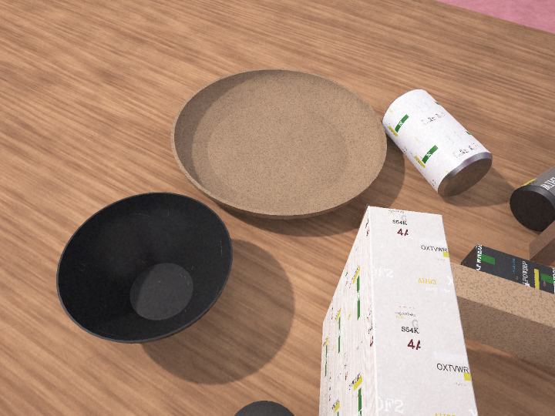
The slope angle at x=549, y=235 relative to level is 90°.
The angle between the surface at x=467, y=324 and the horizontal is 90°.
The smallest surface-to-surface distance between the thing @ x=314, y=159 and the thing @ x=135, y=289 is 37 millimetres.
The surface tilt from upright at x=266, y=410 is 48°.
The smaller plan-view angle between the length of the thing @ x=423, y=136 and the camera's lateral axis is 67°.
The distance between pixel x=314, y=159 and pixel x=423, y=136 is 124 millimetres.
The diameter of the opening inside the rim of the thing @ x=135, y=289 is 131 millimetres.
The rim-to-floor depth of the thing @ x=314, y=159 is 29 millimetres.
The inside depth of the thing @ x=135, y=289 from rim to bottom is 60 millimetres.
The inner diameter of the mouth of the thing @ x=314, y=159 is 242 millimetres.
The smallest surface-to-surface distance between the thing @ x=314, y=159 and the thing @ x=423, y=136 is 4 millimetres.
